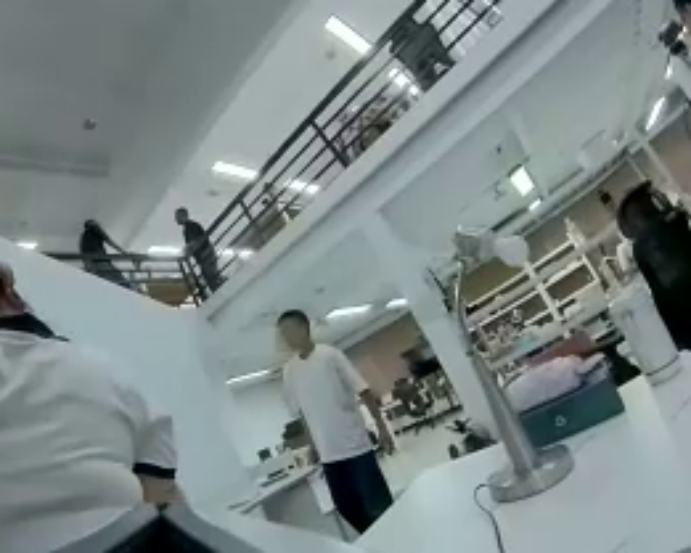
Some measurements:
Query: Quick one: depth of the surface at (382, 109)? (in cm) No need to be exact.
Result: 413 cm
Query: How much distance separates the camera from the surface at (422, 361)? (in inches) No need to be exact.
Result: 346 in
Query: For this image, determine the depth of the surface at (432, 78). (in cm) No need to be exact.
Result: 387 cm
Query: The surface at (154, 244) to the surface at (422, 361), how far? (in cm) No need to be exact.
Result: 600 cm
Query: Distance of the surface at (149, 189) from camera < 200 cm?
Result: No
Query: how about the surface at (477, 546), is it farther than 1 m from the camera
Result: No
